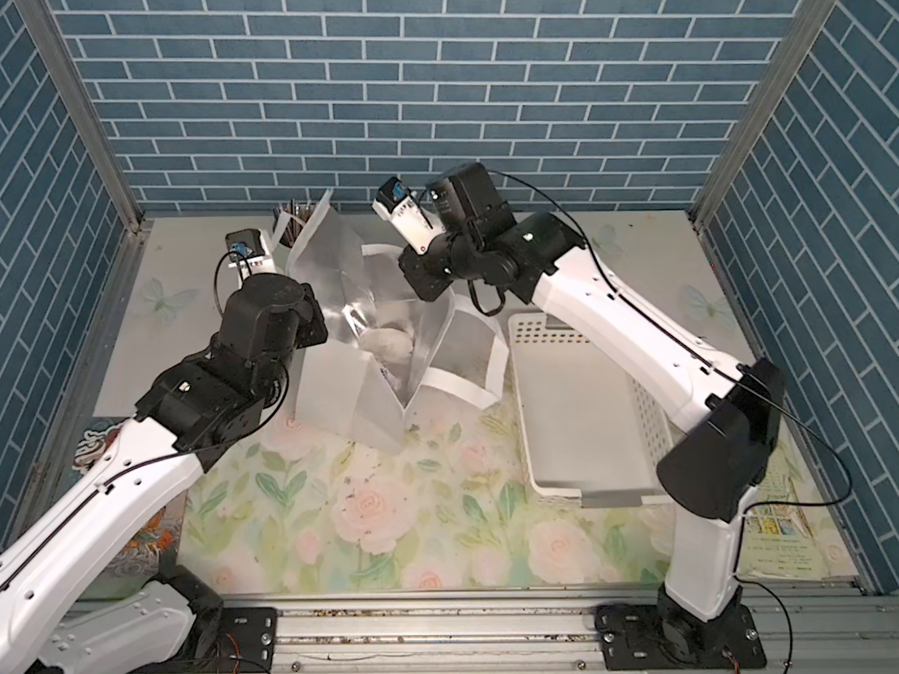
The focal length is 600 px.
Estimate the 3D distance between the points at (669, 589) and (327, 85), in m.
0.881
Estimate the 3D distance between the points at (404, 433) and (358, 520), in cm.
14.0
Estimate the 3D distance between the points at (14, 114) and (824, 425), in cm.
132.9
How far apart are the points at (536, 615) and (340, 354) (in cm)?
43.3
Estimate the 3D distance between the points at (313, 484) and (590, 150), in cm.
78.7
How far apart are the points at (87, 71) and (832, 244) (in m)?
1.234
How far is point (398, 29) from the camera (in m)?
0.965
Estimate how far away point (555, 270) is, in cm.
55.3
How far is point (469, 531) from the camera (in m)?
0.839
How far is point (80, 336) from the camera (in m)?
1.086
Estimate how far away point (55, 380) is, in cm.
99.6
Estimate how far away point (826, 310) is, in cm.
92.4
